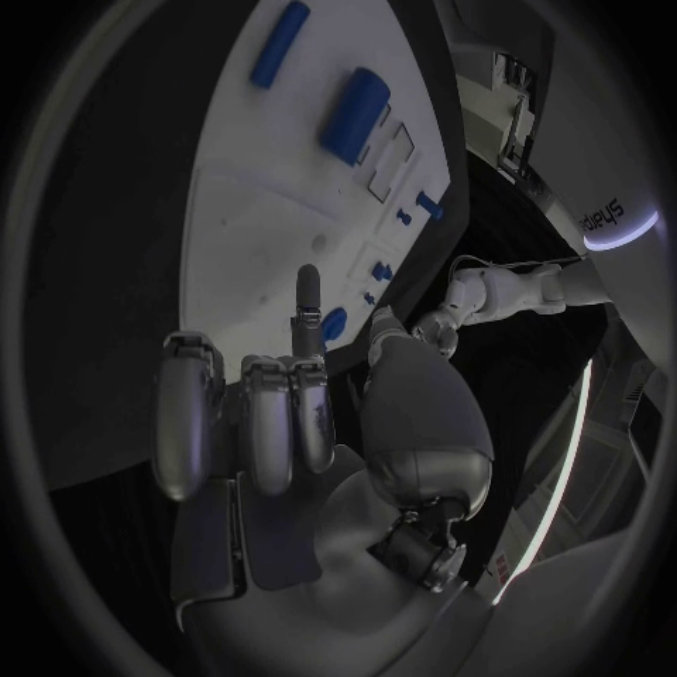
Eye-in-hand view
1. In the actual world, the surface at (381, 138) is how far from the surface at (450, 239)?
around 458 millimeters
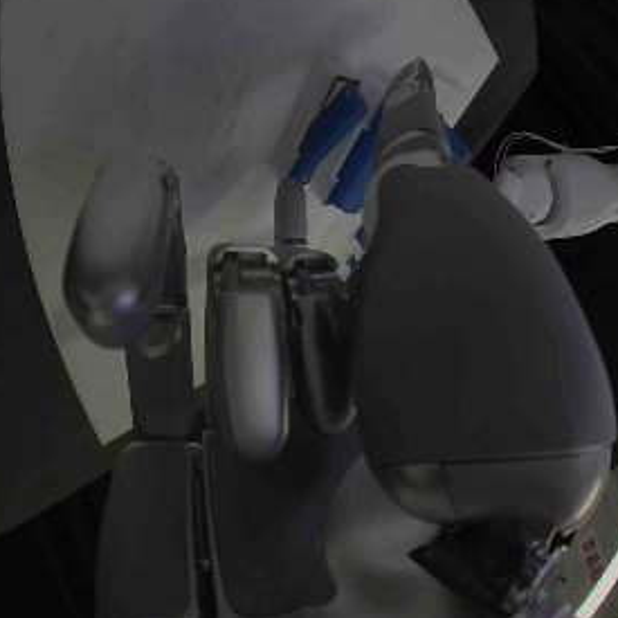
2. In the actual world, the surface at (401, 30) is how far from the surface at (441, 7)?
around 37 millimeters
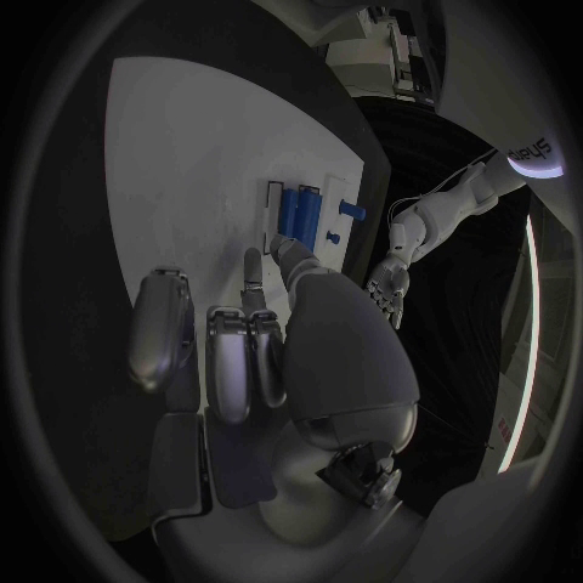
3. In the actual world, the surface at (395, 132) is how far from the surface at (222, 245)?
around 1372 millimeters
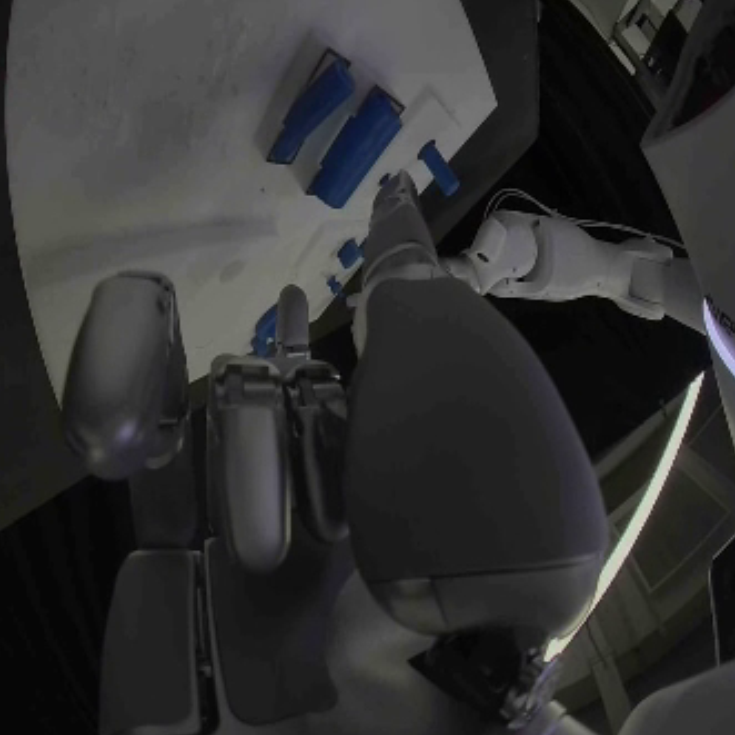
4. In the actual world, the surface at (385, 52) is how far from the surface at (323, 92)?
around 56 millimeters
